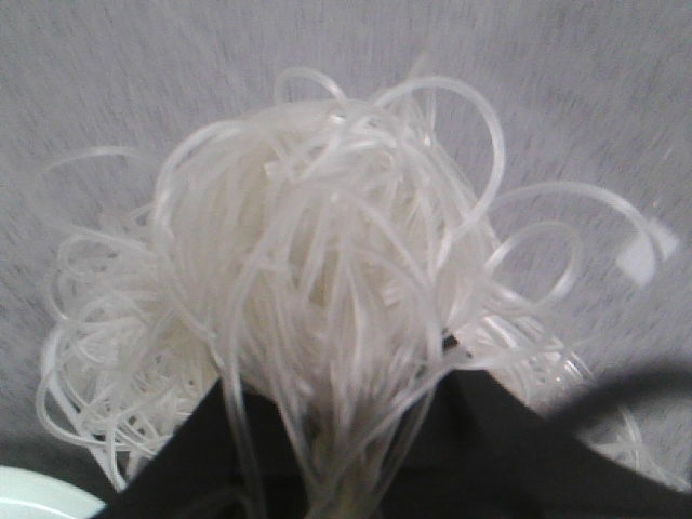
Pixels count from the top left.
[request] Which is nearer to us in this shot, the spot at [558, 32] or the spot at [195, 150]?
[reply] The spot at [195, 150].
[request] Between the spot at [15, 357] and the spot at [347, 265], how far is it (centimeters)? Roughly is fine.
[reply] Around 19 cm.
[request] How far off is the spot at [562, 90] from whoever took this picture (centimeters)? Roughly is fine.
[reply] Around 35 cm.
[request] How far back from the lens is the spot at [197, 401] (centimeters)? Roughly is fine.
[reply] Around 19 cm.
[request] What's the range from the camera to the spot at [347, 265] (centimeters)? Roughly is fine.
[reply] Around 11 cm.
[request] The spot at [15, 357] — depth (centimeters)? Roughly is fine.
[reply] Around 22 cm.
